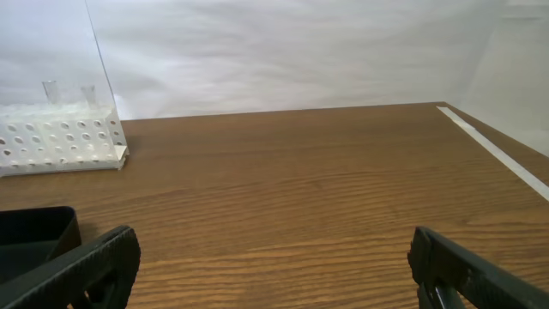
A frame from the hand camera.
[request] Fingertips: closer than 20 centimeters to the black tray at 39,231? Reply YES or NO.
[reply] NO
